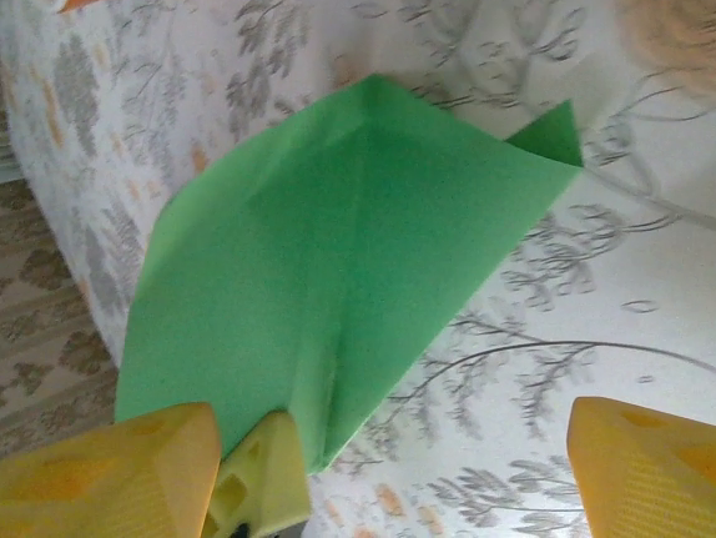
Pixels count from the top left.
> How far are the tips of the gripper jaws from the paper at pixel column 334, row 276?
[A] 38 mm [B] 78 mm [C] 161 mm [D] 18 mm
B
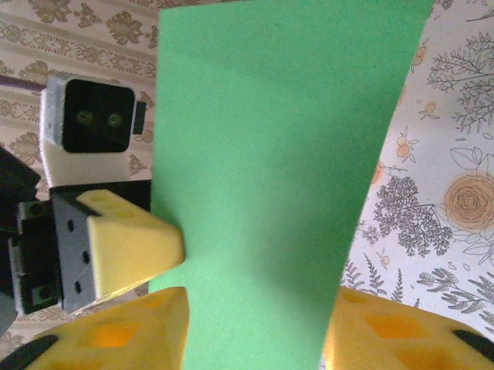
> How far are the tips of the gripper jaws from the sheet at pixel column 270, row 154?
[A] 45 mm [B] 24 mm
A
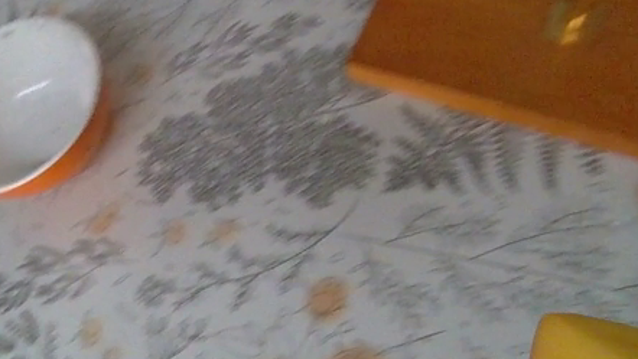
> How far are the tips of the gripper jaws from the orange wooden board at pixel column 530, row 54?
[A] 482 mm [B] 265 mm
B
